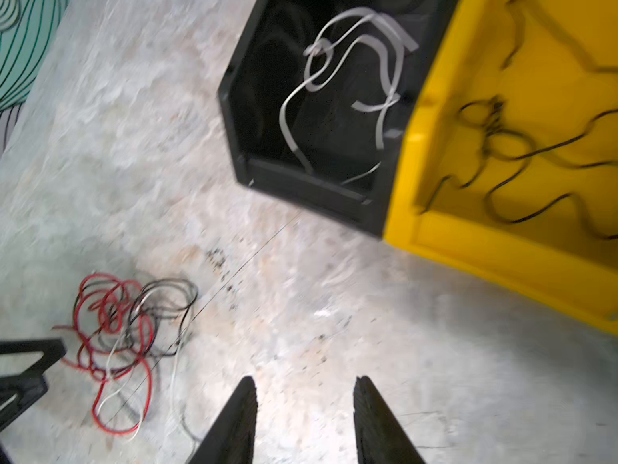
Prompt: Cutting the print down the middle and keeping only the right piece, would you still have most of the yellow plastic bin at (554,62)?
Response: yes

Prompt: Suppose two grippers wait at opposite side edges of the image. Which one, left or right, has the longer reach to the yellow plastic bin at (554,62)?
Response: left

